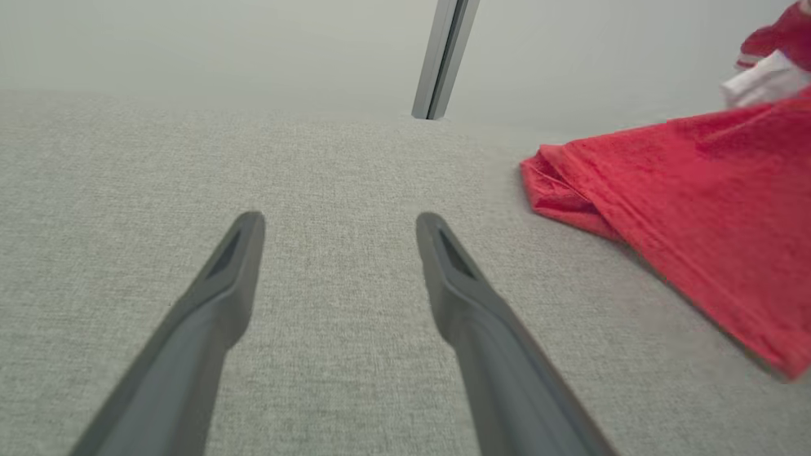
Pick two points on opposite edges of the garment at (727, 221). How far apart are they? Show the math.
Physical size ≈ 15.1 cm
Edges: (698, 116), (766, 360)
Apparent size = √((766 − 698)² + (360 − 116)²) = 253 px
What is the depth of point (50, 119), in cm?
33.8
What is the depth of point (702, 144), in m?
0.256
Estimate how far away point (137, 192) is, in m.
0.257
